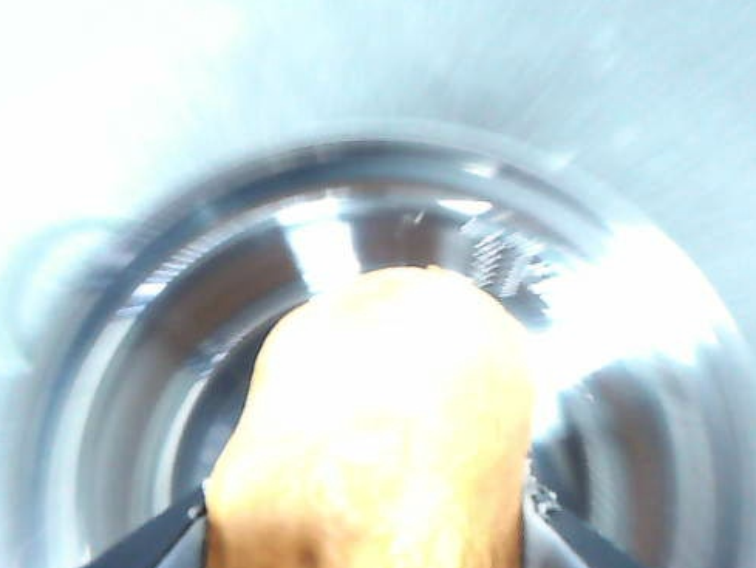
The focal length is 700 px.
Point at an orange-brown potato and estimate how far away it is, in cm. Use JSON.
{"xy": [365, 483], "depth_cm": 10.8}
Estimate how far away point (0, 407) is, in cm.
36.2
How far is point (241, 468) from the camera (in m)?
0.116
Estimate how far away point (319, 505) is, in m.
0.107
